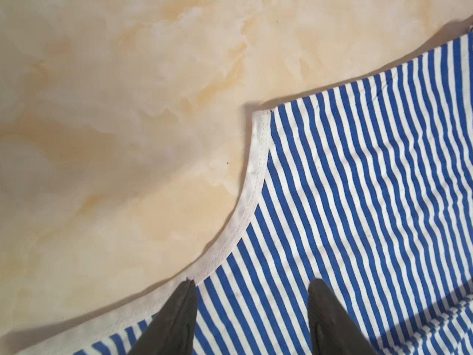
If the hand keeps moving straight where it points, how far until the fingertips are level with the striped cloth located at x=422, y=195?
Options: 5 cm | 10 cm
Answer:
10 cm
Exercise: find the lateral displacement from the fingertips to the striped cloth.
Options: 14 cm to the right | 14 cm to the left
Answer:
14 cm to the right
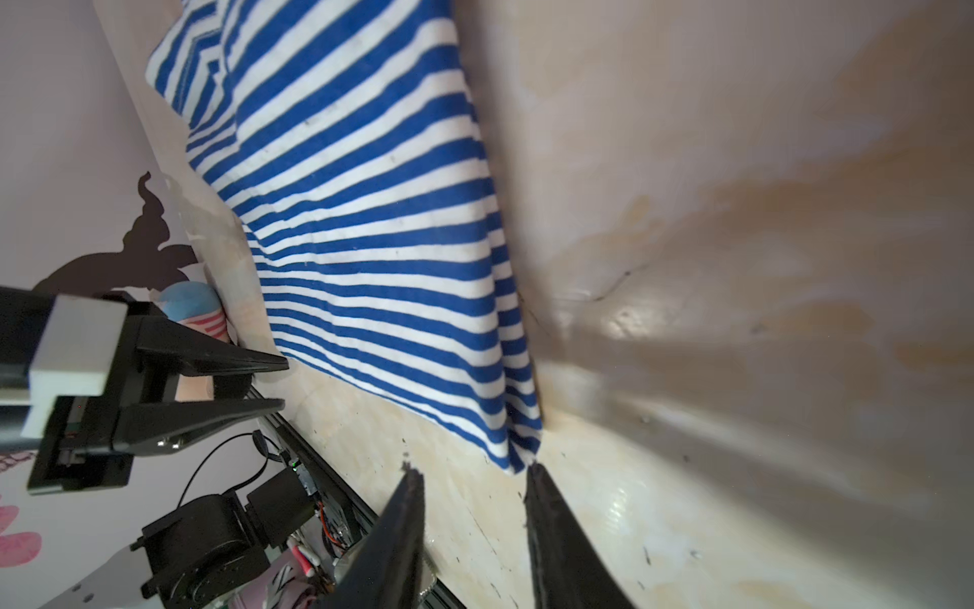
If the hand keeps moving straight where it points, how far until the fingertips are level with the striped cloth located at x=319, y=96?
Options: 5 cm | 10 cm
Answer:
5 cm
Exercise: find the lateral displacement from the fingertips to the striped cloth located at x=319, y=96.
Options: 5 cm to the left | 5 cm to the right
Answer:
5 cm to the left
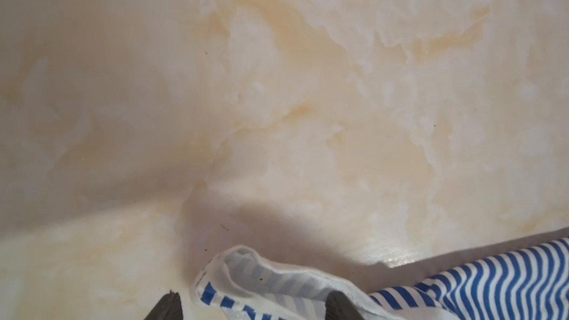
If the hand keeps moving straight where it points, how far until the fingertips are level with the striped cloth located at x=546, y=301?
Options: 3 cm | 12 cm | 6 cm
Answer:
6 cm
Exercise: find the lateral displacement from the fingertips to the striped cloth.
Options: 21 cm to the right | 21 cm to the left
Answer:
21 cm to the right
